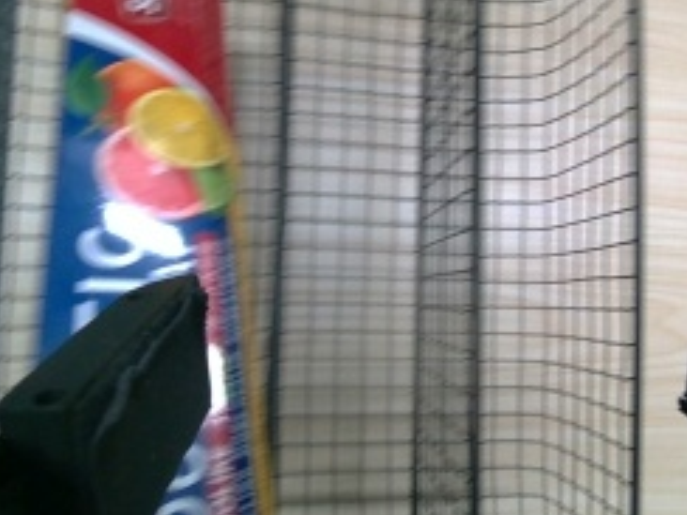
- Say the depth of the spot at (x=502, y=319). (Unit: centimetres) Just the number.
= 33
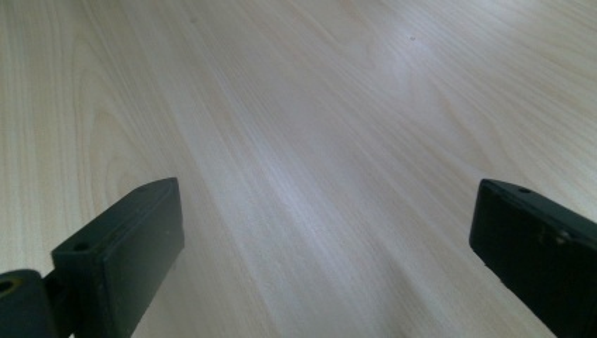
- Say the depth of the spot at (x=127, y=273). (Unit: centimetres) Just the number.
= 6
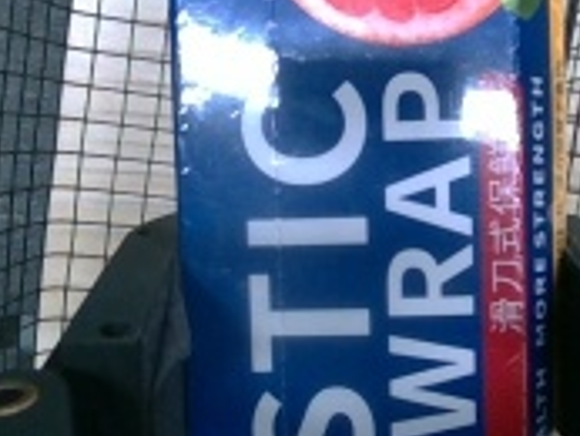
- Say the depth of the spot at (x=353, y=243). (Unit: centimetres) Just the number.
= 8
